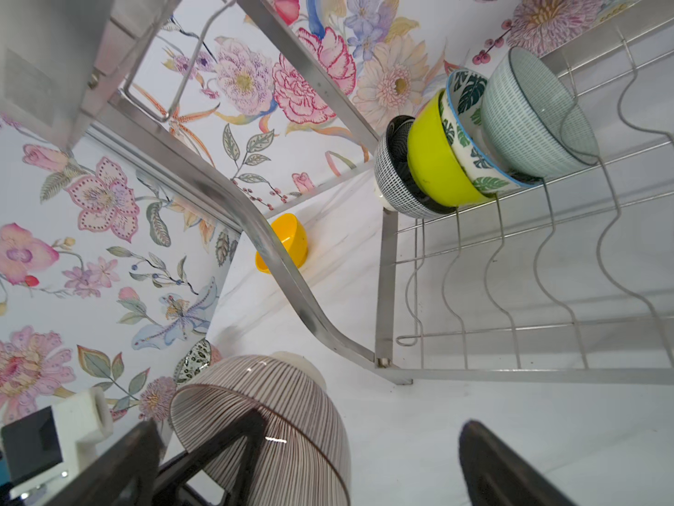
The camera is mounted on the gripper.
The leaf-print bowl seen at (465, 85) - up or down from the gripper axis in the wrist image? up
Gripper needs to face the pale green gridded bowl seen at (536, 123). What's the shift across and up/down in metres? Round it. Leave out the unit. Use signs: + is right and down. 0.17, -0.07
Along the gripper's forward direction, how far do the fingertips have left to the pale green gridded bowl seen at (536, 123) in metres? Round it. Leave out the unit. 0.18
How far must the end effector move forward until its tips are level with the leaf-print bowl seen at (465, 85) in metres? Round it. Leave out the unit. 0.28
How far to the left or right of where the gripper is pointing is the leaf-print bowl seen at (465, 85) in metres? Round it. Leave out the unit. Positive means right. 0.16
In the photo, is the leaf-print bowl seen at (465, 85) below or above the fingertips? above
